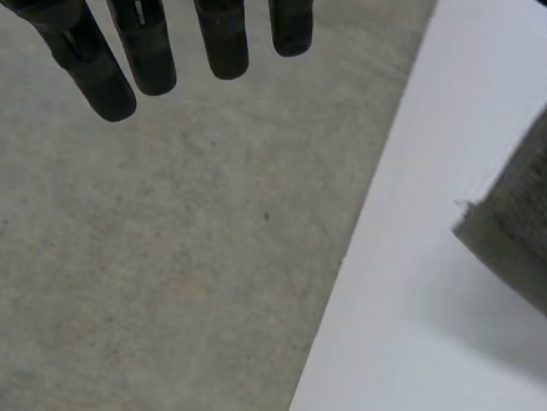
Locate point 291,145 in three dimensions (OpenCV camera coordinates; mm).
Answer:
(21, -66, 549)

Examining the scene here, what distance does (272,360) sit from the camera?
0.547m

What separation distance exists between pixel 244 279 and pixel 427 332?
249mm

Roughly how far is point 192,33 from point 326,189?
0.713 ft

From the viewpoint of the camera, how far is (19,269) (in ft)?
1.659

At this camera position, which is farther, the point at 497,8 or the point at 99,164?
the point at 99,164

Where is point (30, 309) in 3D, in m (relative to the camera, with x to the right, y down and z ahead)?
(-0.247, 0.106, 0.507)

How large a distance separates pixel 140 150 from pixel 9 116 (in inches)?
5.00

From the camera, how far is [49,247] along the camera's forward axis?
51.0cm

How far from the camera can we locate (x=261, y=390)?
0.545 meters

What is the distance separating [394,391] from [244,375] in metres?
0.236

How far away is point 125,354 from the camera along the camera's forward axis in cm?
52.2

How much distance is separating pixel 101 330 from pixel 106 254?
0.081 meters

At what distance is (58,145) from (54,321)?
0.590ft

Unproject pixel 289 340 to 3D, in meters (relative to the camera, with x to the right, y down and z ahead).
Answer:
(0.018, 0.154, 0.549)

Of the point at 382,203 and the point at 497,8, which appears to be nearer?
the point at 497,8

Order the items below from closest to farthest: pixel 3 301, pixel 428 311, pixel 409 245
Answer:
1. pixel 428 311
2. pixel 409 245
3. pixel 3 301

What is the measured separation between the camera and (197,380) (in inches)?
21.01

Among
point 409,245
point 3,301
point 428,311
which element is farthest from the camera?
point 3,301

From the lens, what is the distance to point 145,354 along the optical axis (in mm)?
525

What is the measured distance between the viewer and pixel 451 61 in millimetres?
475

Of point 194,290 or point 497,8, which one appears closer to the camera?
point 497,8

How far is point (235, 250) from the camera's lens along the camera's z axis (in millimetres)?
540
